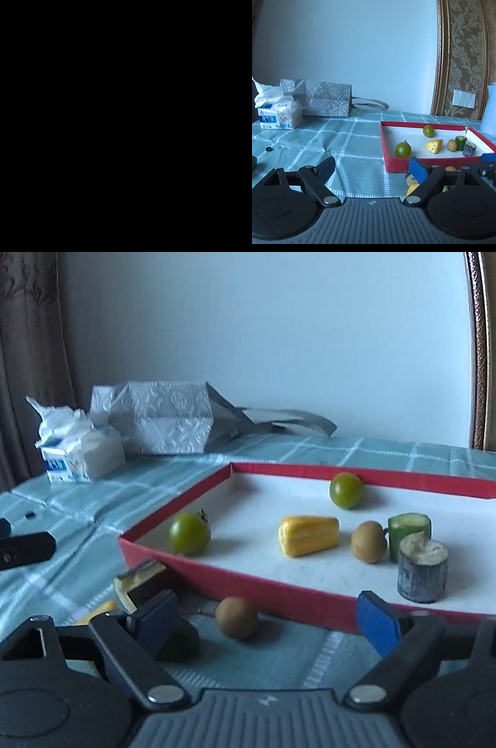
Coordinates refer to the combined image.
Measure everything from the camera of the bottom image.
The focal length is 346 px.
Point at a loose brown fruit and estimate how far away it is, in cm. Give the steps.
Pixel: (237, 618)
Edges: (220, 601), (253, 635)
Size in the image = sqrt((253 - 220)^2 + (635 - 601)^2) = 47 px
Real size ≈ 2.8 cm
Depth = focal length * real size / size in the image = 346 * 2.8 / 47 = 20.6 cm
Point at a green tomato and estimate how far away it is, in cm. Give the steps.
Pixel: (189, 534)
Edges: (168, 537), (209, 531)
Size in the image = sqrt((209 - 168)^2 + (537 - 531)^2) = 41 px
Real size ≈ 3.5 cm
Depth = focal length * real size / size in the image = 346 * 3.5 / 41 = 29.5 cm
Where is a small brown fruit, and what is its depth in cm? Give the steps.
Pixel: (368, 541)
Edges: (368, 520), (368, 563)
Size in the image = 563 - 520 = 43 px
Real size ≈ 3.3 cm
Depth = focal length * real size / size in the image = 346 * 3.3 / 43 = 26.6 cm
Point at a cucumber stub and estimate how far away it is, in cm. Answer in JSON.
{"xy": [409, 527], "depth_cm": 22.8}
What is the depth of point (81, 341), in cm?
97.2
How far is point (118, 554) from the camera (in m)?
0.307
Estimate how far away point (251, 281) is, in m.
0.665
